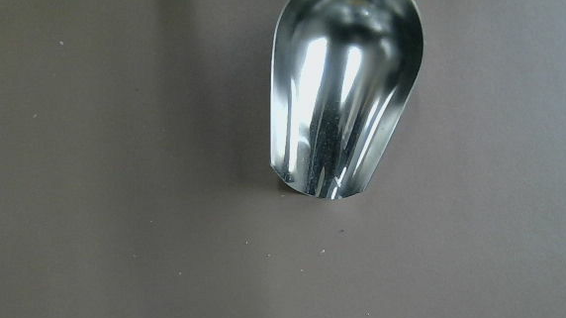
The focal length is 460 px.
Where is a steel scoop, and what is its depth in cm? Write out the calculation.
Position in the image: (341, 90)
Endpoints: (270, 95), (410, 95)
Size in pixels = 410 − 270 = 140 px
Physical size ≈ 9.2 cm
Distance = focal length × physical size ÷ size in pixels = 460 × 9.2 ÷ 140 = 30.2 cm
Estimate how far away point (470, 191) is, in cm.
33.4
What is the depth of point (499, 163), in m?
0.333
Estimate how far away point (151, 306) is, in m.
0.338
